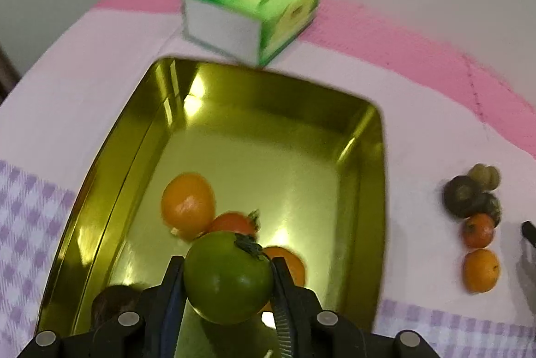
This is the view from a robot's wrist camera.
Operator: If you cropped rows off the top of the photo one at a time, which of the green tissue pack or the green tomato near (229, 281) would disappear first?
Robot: the green tissue pack
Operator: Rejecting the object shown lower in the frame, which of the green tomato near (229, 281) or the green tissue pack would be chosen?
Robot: the green tissue pack
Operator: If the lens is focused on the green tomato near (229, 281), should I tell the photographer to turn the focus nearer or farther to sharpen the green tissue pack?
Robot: farther
